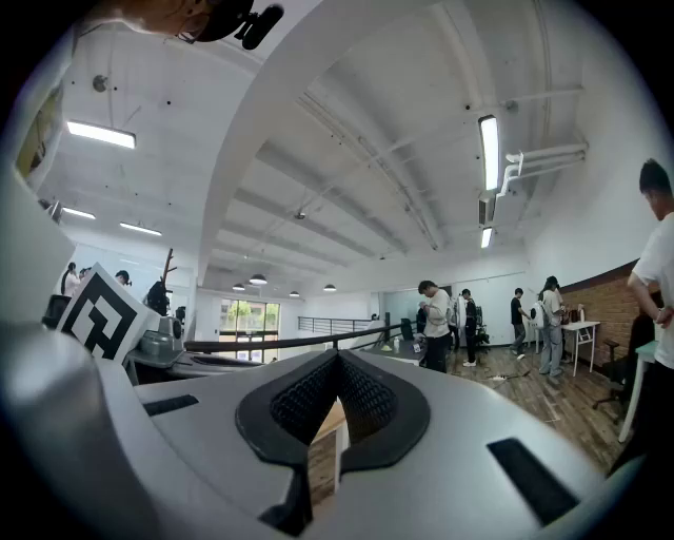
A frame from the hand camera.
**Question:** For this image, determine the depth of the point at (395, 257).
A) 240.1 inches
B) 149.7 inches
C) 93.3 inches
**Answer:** A) 240.1 inches

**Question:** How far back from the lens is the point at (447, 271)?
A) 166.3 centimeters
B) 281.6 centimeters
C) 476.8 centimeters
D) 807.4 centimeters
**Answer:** C) 476.8 centimeters

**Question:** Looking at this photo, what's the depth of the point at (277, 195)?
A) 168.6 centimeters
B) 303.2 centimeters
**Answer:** B) 303.2 centimeters

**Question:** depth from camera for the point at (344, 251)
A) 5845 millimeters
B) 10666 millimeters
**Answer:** A) 5845 millimeters

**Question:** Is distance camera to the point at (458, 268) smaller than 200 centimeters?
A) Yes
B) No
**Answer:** B) No

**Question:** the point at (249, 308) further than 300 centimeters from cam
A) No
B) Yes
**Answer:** B) Yes

